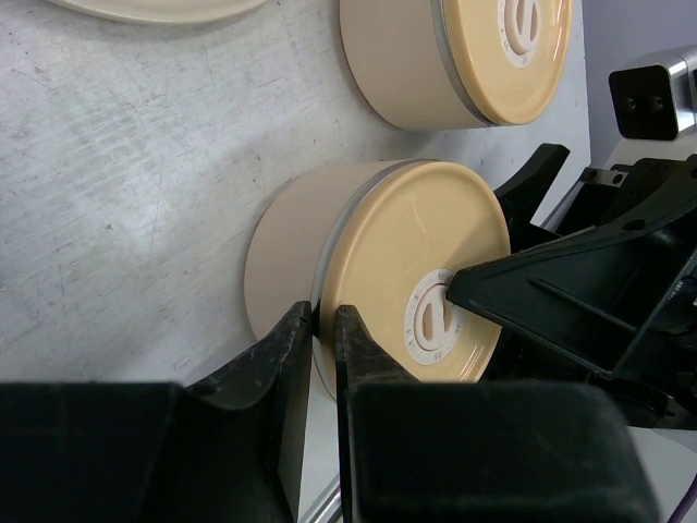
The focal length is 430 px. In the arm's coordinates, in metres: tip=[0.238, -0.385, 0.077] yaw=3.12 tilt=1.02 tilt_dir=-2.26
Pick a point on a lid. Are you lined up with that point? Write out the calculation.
Lid: at (429, 222)
Where the gripper would land, going straight down: (265, 297)
Gap right in the picture ~ 0.049 m
Gap up in the picture ~ 0.030 m
Picture right, in the arm's axes = (cos(yaw), sin(yaw)) = (cos(3.12), sin(3.12)) = (-1.000, 0.022)
Picture up, in the arm's axes = (-sin(yaw), cos(yaw)) = (-0.022, -1.000)
Move = gap right * picture right + gap up * picture up = 0.049 * (-1.000, 0.022) + 0.030 * (-0.022, -1.000) = (-0.050, -0.029) m
Target = tip + move = (0.238, -0.385) + (-0.050, -0.029) = (0.188, -0.414) m
Distance to move = sqrt((-0.050)**2 + (-0.029)**2) = 0.058 m
Lined up (within 0.02 m)? 0.058 >= 0.02, so no
